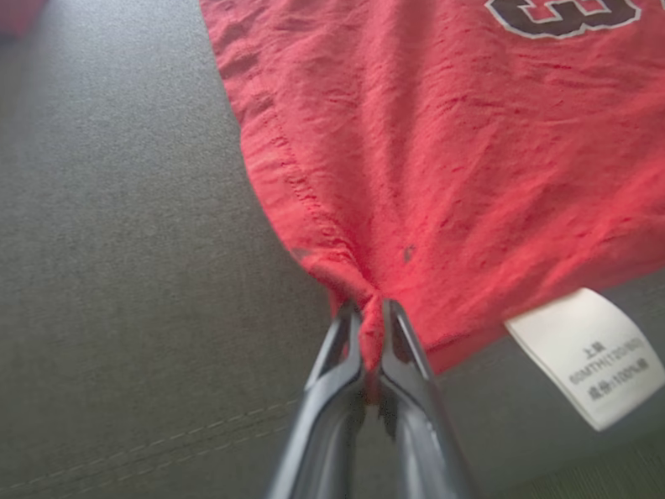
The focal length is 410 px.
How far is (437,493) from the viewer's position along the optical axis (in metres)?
0.056

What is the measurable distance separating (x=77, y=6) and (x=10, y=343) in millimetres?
202

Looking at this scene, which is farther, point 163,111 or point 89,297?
point 163,111

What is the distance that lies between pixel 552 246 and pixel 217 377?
0.118 metres

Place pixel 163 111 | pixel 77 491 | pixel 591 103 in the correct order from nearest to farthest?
pixel 77 491 < pixel 591 103 < pixel 163 111

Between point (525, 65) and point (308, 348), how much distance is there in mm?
152

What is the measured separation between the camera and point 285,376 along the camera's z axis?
0.144 meters

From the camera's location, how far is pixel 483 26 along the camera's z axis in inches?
7.38

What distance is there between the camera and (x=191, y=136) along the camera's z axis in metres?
0.178

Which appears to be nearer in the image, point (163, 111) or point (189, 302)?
point (189, 302)

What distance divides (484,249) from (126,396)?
127mm

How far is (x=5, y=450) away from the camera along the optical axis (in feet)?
0.445

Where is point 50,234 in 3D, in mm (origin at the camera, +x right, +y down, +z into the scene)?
(-106, -6, 162)

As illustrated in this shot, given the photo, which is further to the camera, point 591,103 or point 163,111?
point 163,111

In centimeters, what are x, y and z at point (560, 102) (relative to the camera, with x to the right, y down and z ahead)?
(9.5, -6.2, 16.2)

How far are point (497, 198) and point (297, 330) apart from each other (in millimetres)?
84

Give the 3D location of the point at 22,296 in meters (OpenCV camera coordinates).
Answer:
(-0.110, 0.017, 0.152)

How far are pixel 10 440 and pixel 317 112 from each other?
154 millimetres

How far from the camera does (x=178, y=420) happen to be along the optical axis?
0.140 meters

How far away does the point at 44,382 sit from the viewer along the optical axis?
14.2 centimetres

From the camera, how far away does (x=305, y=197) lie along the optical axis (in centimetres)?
13.8

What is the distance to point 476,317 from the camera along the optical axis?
11.5 cm

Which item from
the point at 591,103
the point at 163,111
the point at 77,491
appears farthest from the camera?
the point at 163,111
